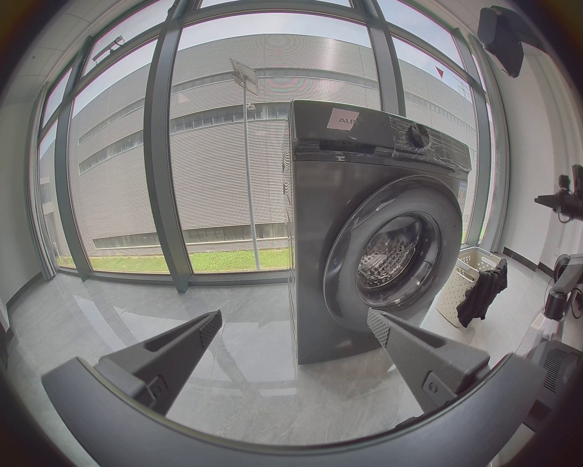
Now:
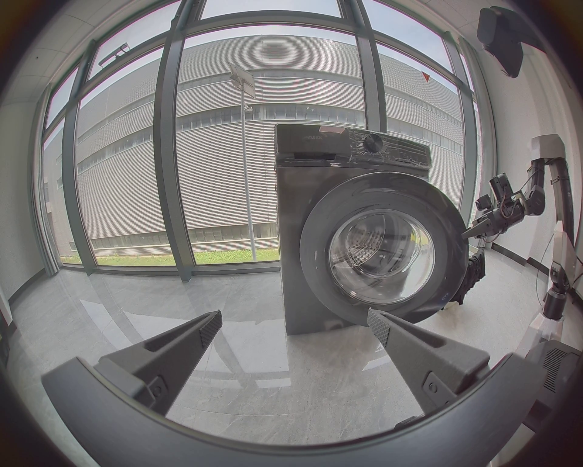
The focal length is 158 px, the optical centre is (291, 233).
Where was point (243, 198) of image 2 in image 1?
[245, 198]
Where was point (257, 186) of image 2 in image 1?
[259, 186]
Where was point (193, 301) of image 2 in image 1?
[189, 317]
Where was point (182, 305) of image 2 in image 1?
[177, 322]
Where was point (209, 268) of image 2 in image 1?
[209, 279]
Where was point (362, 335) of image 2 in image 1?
[383, 360]
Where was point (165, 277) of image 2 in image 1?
[160, 287]
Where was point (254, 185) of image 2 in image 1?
[256, 185]
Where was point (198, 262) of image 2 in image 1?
[195, 271]
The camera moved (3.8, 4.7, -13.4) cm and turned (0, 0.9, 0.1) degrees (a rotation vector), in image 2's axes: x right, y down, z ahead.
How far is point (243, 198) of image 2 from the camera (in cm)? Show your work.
Match in image 1: (245, 198)
Lens distortion: small
With the camera's turn undone = (245, 198) rotated by (0, -0.9, -0.1) degrees = (242, 198)
Disparity in x = 242 - 243 = -1 px, too small to triangulate
Estimated depth: about 107.0 cm
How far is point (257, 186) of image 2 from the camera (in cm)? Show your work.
Match in image 1: (259, 186)
Lens distortion: small
With the camera's turn undone = (259, 186) rotated by (0, -0.9, -0.1) degrees = (256, 186)
Disparity in x = 256 - 257 = -1 px, too small to triangulate
Estimated depth: about 105.3 cm
